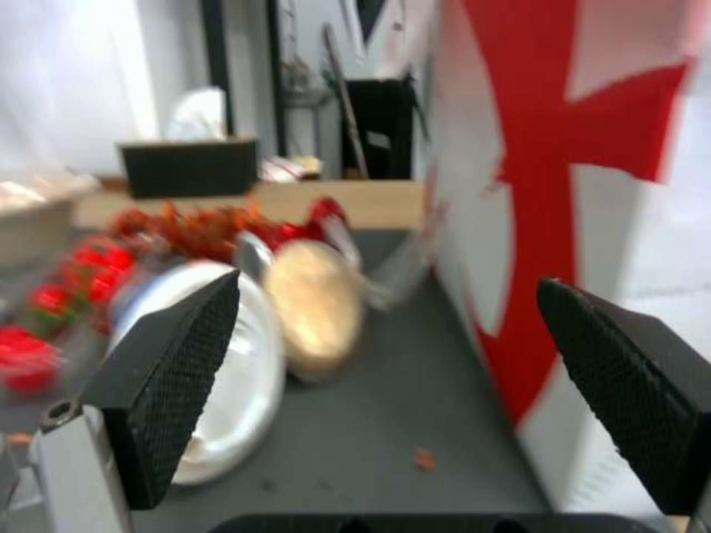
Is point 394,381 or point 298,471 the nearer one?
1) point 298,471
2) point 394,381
1)
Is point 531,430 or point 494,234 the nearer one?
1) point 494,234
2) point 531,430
2)
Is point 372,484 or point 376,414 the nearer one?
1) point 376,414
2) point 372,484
2)
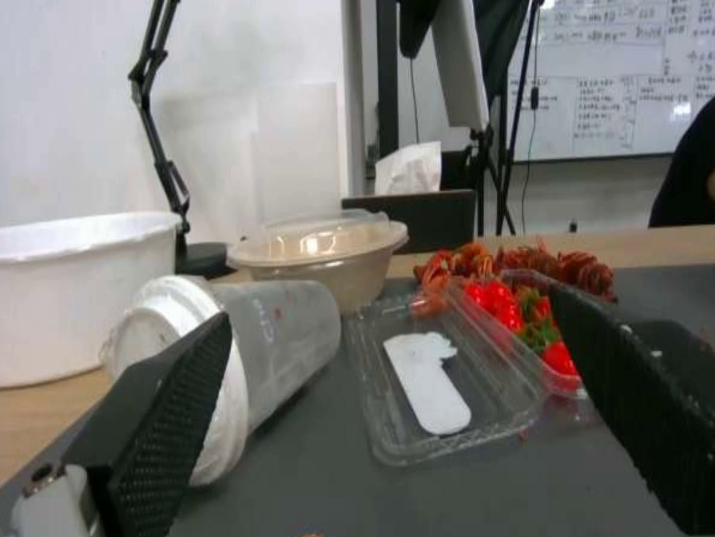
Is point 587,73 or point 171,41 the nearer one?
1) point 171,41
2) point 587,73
1)
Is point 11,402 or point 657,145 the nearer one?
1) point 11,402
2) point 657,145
1)
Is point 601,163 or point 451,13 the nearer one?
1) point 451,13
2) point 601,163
1)
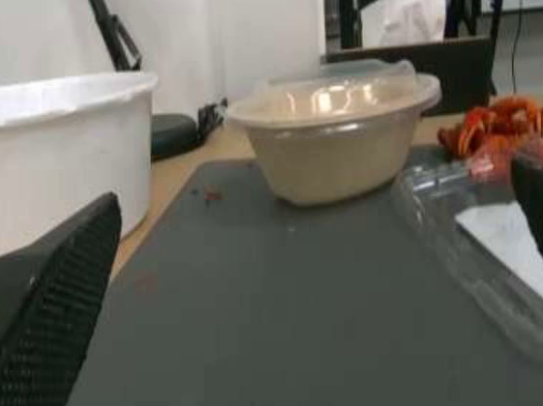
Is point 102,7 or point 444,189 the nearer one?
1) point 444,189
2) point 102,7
1)
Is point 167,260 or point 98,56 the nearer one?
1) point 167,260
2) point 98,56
1)
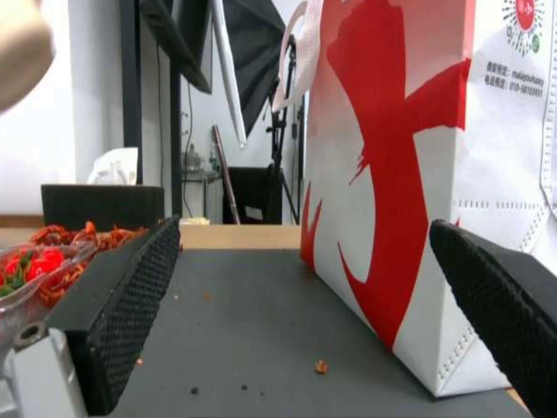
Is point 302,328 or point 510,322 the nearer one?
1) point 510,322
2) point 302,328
1)
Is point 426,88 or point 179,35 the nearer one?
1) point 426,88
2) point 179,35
1)
